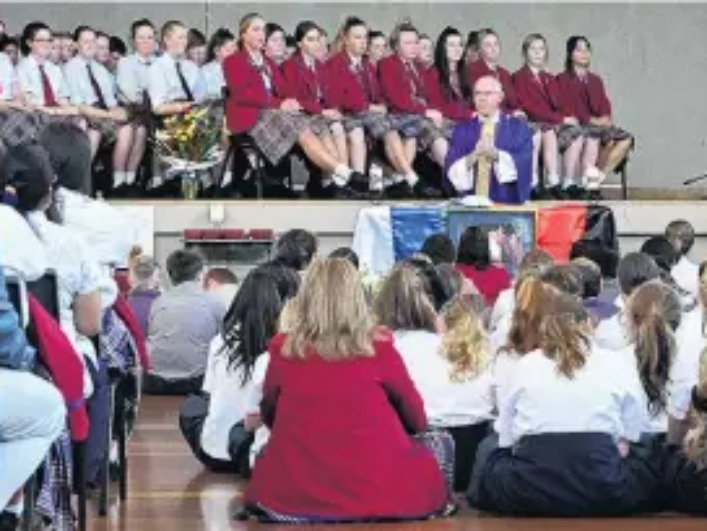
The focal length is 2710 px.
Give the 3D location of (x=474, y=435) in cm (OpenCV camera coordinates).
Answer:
(42, 59, 939)

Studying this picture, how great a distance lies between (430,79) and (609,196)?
176 cm

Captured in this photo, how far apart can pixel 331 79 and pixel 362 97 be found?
0.75ft

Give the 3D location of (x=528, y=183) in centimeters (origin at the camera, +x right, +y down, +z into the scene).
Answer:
(108, -50, 1669)

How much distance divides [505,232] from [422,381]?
6.46 meters

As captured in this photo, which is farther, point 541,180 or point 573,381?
point 541,180

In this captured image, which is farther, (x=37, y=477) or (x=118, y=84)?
(x=118, y=84)

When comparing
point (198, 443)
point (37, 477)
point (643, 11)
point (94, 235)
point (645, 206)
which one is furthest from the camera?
point (643, 11)

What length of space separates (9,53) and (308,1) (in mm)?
3757

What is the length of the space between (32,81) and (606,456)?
8728 millimetres

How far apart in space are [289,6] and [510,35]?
5.54ft

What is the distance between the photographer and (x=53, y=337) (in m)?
6.10

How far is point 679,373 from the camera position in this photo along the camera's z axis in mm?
8514

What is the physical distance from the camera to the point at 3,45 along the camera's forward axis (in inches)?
670

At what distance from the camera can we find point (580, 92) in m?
18.2

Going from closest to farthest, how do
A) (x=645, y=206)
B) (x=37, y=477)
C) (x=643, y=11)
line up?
(x=37, y=477) → (x=645, y=206) → (x=643, y=11)

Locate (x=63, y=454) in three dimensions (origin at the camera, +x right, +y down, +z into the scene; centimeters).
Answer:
(-70, 45, 651)

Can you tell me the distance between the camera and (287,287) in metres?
9.83

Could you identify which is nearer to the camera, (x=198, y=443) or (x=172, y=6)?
(x=198, y=443)

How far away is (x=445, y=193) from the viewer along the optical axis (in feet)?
57.0

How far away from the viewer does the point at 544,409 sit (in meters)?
8.46

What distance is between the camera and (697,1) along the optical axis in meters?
20.6

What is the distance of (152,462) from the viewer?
34.3 feet
